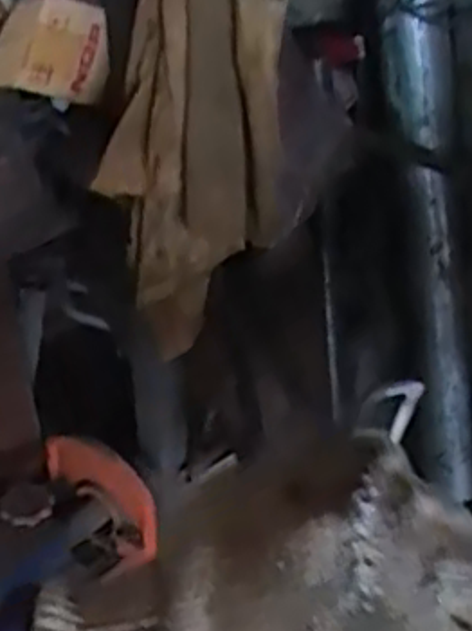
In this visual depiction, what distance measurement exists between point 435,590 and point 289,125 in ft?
2.626

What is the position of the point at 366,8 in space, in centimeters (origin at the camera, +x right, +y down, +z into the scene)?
(15.0, -35.5, 121.1)

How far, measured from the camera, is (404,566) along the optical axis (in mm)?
248

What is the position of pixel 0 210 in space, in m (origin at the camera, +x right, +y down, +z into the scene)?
(-0.255, -0.114, 1.104)

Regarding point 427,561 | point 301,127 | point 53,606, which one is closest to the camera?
point 427,561

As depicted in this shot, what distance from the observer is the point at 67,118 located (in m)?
1.194

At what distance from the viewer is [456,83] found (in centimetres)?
117.7

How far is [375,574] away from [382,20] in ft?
3.373

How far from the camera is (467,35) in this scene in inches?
44.92

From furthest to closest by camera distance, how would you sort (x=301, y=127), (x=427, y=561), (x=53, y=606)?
(x=301, y=127) > (x=53, y=606) > (x=427, y=561)

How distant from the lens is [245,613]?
248 mm

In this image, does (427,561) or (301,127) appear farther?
(301,127)

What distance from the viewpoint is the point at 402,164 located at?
1251 millimetres

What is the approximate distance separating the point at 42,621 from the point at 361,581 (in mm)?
91

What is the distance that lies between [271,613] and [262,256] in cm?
81.0

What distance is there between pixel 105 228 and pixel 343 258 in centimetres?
33.9

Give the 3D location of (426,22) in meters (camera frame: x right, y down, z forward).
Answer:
(0.207, -0.319, 1.144)

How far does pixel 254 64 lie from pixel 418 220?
17.53 inches

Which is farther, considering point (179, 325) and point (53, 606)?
point (179, 325)

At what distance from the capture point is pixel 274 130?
929 millimetres

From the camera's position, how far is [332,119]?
41.70 inches

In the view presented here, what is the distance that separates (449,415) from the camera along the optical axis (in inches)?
52.76

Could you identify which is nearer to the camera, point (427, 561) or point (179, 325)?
point (427, 561)
